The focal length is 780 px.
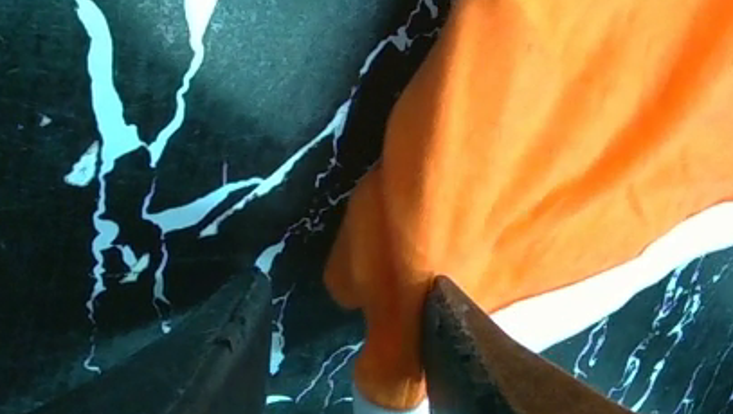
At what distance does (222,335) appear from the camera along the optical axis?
0.353ft

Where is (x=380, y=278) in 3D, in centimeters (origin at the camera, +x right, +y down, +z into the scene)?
(0.3, 1.4, 15.0)

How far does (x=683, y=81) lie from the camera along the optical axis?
0.592ft

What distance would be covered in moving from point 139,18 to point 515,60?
2.67 inches

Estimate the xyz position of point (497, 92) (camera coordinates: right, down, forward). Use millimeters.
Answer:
(24, -21, 145)

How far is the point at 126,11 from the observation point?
0.372ft

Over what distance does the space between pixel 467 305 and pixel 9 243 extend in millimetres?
72

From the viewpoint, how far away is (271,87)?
0.14 m

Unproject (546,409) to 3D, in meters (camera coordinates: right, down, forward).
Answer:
(0.019, 0.021, 0.081)

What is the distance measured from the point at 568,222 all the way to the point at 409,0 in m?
0.07

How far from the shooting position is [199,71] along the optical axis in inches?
4.93

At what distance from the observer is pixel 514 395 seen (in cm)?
8.5

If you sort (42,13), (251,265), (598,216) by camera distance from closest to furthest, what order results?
(42,13), (251,265), (598,216)

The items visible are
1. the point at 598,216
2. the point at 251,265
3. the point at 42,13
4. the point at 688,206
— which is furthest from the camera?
the point at 688,206

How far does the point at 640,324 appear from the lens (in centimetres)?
27.9

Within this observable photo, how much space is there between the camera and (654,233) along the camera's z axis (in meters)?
0.21

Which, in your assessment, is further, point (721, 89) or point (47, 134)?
point (721, 89)

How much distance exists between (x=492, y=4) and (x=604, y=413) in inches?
3.15

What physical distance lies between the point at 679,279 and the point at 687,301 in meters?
0.02

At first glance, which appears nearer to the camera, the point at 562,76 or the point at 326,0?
the point at 326,0

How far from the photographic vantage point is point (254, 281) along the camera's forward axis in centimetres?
13.7

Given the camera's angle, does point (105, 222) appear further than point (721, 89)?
No

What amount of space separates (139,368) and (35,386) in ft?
0.18
